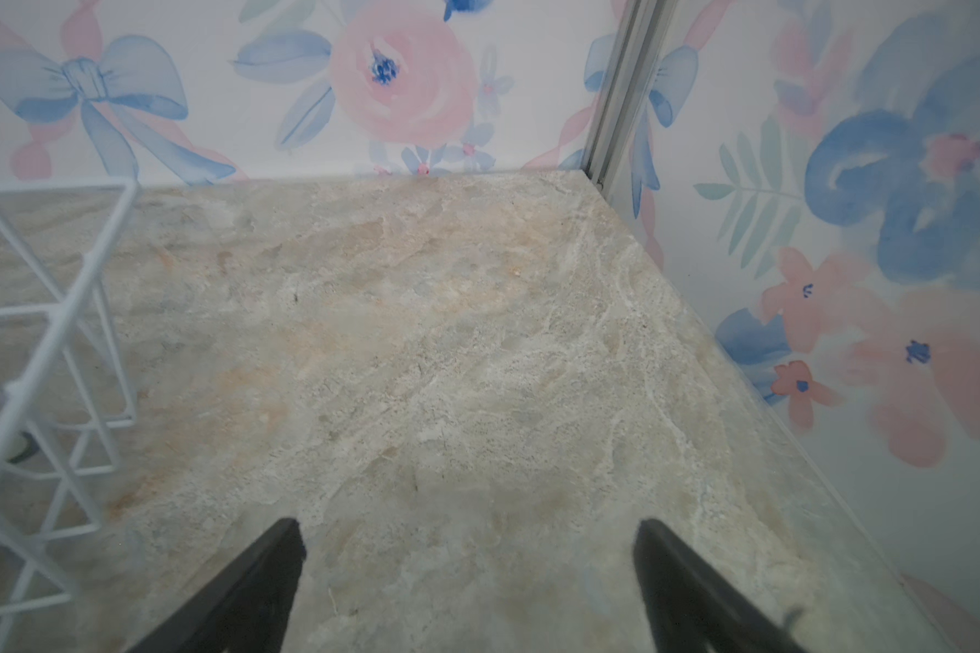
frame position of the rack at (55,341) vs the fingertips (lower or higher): higher
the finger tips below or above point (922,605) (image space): above
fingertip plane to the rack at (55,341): 3 cm
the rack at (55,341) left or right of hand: left
